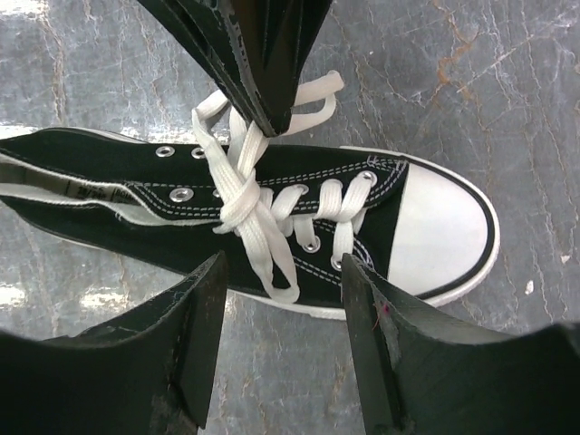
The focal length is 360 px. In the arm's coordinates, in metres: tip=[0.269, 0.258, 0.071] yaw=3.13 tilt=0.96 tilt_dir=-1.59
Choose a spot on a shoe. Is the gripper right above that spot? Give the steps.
Shoe: at (120, 194)
Spot straight below the gripper: (283, 267)
Gap right in the image ≈ -0.072 m
Gap up in the image ≈ 0.032 m
Image right, in the arm's axes = (cos(yaw), sin(yaw)) = (cos(3.13), sin(3.13)) = (-1.000, 0.012)
Image up, in the arm's axes = (-sin(yaw), cos(yaw)) = (-0.012, -1.000)
Move = gap right · image right + gap up · image up = -0.072 · (-1.000, 0.012) + 0.032 · (-0.012, -1.000) = (0.072, -0.033) m
Goal = tip + move = (0.269, 0.258) + (0.072, -0.033) = (0.341, 0.225) m
Length of the move = √(0.072² + (-0.033)²) = 0.079 m
Lined up (within 0.02 m)? 0.079 ≥ 0.02, so no
